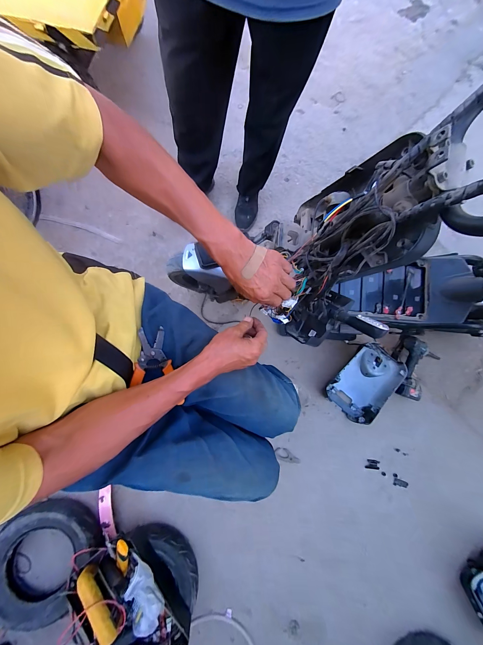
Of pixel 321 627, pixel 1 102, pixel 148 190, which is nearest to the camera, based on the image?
pixel 1 102

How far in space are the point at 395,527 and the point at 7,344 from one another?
1.217m

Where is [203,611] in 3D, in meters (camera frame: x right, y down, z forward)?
(-0.122, 0.917, 0.762)

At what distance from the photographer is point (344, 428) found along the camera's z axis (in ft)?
3.081

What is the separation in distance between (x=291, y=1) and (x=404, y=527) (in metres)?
1.488

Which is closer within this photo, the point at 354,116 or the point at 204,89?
the point at 204,89

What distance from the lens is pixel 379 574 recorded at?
81.0 cm

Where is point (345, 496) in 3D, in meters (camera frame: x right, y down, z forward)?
(0.380, 0.638, 0.880)

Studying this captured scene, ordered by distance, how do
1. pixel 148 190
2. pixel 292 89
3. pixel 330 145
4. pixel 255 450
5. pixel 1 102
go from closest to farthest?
pixel 1 102 → pixel 148 190 → pixel 255 450 → pixel 292 89 → pixel 330 145

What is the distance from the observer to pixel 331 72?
134.9cm

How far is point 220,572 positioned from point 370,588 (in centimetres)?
50.4

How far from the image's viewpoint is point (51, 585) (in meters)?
0.734

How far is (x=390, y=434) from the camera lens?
0.937 meters

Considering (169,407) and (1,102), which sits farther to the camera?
(169,407)

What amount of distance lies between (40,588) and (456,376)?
5.437 feet

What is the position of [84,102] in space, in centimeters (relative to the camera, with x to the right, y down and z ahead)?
(-17.0, -23.8, 26.0)

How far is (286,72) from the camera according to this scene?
1.973 feet

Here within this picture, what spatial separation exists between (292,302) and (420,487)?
0.939m

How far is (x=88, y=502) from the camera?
777mm

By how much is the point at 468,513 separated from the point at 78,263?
141.4cm

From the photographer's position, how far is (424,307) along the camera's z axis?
0.793 m

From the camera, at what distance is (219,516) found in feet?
2.736

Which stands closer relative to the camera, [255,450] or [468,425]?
[255,450]
